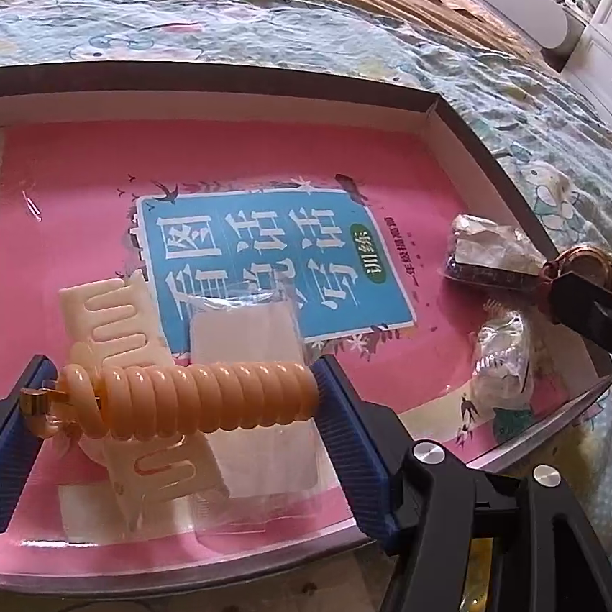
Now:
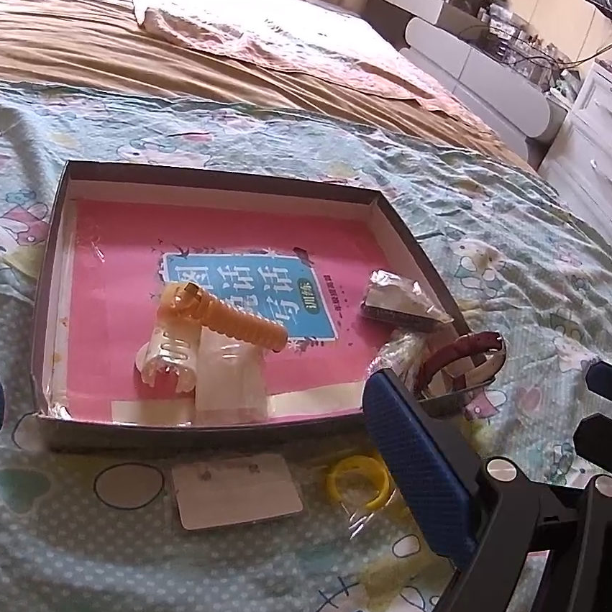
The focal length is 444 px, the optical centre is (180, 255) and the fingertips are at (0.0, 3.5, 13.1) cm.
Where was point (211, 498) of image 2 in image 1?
out of view
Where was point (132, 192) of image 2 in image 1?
[86, 105]
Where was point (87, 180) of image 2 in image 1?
[18, 94]
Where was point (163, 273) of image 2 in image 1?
[137, 233]
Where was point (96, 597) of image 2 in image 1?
out of view
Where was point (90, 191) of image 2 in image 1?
[24, 111]
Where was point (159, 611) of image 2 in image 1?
out of view
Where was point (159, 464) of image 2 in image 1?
[149, 596]
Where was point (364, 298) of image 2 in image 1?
[451, 252]
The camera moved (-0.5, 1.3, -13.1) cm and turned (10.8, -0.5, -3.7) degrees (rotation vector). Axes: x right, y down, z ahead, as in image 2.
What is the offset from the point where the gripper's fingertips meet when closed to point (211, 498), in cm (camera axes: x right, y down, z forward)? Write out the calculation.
In image 1: out of view, so can't triangulate
Depth ≈ 20.1 cm
Right of the camera ≈ 1.6 cm
Down from the camera ≈ 12.3 cm
Offset = (right, down, depth) − fingertips = (1.6, 12.3, 20.1) − (0.0, 3.5, 13.1) = (1.6, 8.8, 7.0) cm
Is that point where the fingertips would close? no
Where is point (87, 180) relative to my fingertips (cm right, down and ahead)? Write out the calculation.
In image 1: (18, 94)
Lens distortion: too large to triangulate
Depth ≈ 36.3 cm
Right of the camera ≈ -7.8 cm
Down from the camera ≈ -6.3 cm
Offset = (right, down, depth) − fingertips = (-7.8, -6.3, 36.3) − (0.0, 3.5, 13.1) = (-7.8, -9.8, 23.2) cm
Is that point where the fingertips would close? no
